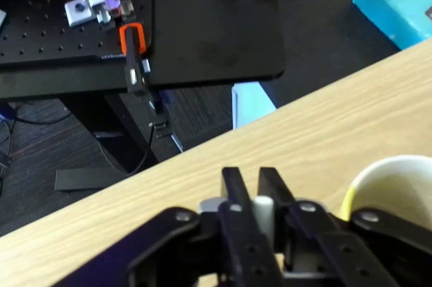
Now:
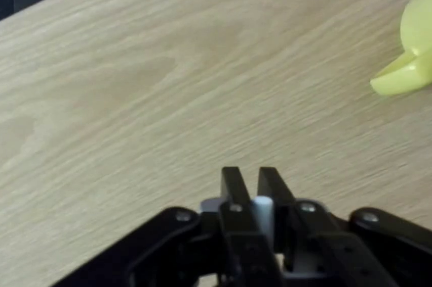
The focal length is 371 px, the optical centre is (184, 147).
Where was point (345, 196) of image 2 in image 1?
out of view
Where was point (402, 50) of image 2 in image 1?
hidden
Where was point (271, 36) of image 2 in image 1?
hidden
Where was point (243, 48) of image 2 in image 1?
hidden
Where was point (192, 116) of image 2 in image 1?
out of view
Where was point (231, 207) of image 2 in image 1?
on the gripper
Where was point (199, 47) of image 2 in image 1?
hidden
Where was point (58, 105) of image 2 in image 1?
out of view
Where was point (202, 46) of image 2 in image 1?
hidden
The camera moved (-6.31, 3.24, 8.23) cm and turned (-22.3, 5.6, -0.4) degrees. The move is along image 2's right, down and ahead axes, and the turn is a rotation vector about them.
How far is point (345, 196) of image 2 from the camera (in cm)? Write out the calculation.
Match in image 1: out of view, so can't triangulate
Depth by eye ≈ 30.8 cm
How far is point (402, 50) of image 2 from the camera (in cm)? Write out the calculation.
Match in image 1: hidden, so can't triangulate
Depth by eye ≈ 30.3 cm
